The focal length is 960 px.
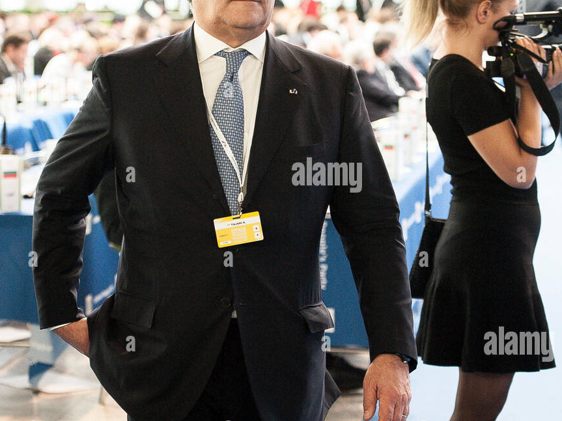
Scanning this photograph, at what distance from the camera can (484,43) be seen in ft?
7.54

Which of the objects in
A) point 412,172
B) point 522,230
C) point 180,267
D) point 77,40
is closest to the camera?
point 180,267

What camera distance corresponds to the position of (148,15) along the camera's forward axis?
15.8 metres

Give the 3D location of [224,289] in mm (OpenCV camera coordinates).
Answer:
(-95, 134, 1633)

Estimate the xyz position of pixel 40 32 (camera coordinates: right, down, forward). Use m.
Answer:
(-3.54, -2.62, 14.27)

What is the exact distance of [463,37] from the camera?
2308 millimetres

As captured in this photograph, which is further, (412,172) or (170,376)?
(412,172)

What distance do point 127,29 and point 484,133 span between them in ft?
33.9

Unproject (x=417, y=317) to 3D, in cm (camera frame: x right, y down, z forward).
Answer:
(70, 55, 489)

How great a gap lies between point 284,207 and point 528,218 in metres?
0.85

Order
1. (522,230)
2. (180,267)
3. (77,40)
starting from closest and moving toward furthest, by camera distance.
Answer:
(180,267), (522,230), (77,40)

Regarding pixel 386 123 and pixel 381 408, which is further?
pixel 386 123

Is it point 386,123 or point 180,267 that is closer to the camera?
point 180,267

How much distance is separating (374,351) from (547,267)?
4441 mm

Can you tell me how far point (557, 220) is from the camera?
7058 mm

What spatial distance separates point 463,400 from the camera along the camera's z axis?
226 cm

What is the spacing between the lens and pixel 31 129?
647 cm

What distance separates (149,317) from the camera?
1654mm

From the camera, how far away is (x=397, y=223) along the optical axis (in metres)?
1.75

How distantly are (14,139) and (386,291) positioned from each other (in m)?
4.97

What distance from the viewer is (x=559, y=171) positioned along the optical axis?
888 cm

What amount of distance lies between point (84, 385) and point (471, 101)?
2.53 metres

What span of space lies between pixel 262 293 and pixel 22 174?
267cm
